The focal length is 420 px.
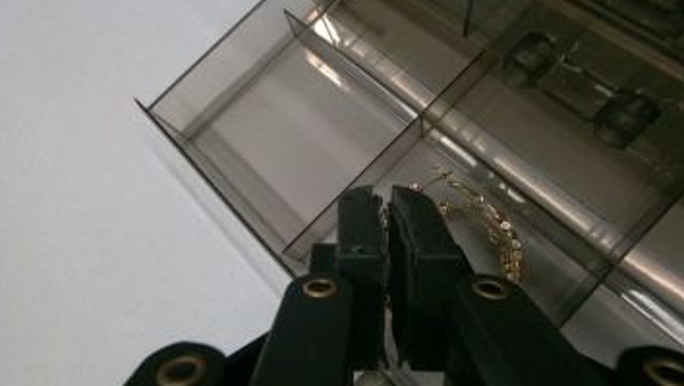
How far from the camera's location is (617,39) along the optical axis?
8.3 cm

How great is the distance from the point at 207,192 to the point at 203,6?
0.096 m

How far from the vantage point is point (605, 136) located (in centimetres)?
9.6

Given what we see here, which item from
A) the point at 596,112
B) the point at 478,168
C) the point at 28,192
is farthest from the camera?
the point at 28,192

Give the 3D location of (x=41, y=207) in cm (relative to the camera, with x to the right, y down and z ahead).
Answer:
(-13.0, 0.6, 18.0)

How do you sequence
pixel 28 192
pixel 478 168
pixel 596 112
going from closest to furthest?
pixel 596 112 → pixel 478 168 → pixel 28 192

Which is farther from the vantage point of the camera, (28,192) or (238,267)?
(28,192)

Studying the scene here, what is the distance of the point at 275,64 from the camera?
0.181 m

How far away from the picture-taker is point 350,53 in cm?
17.6

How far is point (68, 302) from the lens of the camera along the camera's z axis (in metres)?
0.163

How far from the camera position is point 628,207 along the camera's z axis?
0.447 feet

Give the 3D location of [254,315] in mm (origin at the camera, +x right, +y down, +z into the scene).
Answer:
(-31, 43, 148)

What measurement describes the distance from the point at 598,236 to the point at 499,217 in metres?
0.032

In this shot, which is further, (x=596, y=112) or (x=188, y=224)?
(x=188, y=224)

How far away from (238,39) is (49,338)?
14.5 centimetres

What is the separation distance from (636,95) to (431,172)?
7.1 centimetres

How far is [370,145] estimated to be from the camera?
0.161 metres

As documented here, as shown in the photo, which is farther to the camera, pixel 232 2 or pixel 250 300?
pixel 232 2

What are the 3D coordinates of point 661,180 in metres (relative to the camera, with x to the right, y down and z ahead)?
(0.104, -0.004, 0.136)

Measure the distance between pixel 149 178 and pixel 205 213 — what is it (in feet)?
0.105

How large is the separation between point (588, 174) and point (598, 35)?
0.227ft

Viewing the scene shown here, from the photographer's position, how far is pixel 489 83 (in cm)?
15.9

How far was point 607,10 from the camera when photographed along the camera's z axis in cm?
7.8
